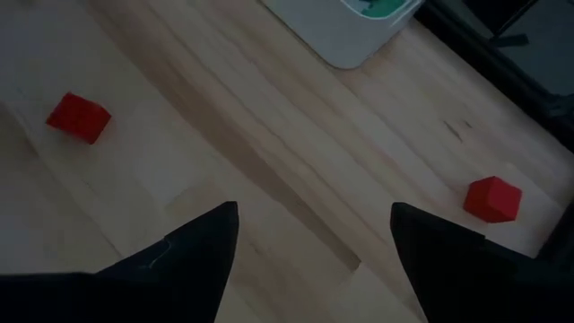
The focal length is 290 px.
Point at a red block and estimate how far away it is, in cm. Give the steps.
Location: (78, 117)
Edges: (71, 134), (87, 101)
Size in the image = √((87 - 71)² + (134 - 101)²) = 37 px
True size ≈ 3.1 cm
Depth = focal length · true size / size in the image = 290 · 3.1 / 37 = 24.3 cm
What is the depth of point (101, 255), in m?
0.230
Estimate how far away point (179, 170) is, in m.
0.257
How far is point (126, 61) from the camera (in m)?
0.280
